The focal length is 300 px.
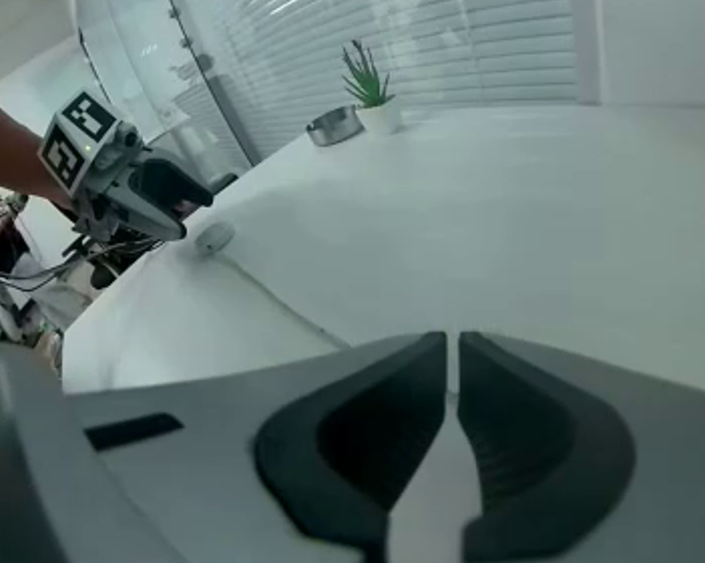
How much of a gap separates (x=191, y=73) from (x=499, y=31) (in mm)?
1051

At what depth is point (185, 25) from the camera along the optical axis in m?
0.734

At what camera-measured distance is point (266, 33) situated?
1.805 ft

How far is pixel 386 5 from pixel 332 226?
0.363 m

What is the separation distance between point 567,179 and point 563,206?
1.38 inches

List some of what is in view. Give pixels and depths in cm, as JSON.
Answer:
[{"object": "worktop", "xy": [665, 226], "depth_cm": 12.7}, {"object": "tape", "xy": [284, 302], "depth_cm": 25.9}]

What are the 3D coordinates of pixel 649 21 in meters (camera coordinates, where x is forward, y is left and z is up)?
(0.127, -0.286, 0.246)

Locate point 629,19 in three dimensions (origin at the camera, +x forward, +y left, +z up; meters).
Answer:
(0.141, -0.270, 0.254)

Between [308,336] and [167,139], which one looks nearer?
[308,336]

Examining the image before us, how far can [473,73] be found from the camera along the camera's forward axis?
344 mm

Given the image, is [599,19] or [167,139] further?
[167,139]

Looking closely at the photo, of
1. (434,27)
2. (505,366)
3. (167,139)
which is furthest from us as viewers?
(167,139)

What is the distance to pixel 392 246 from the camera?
0.244 metres

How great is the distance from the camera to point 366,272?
239mm

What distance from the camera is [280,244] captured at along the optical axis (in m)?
0.324

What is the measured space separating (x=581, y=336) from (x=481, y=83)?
393mm

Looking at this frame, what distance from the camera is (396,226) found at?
0.259 meters

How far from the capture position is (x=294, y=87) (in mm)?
631
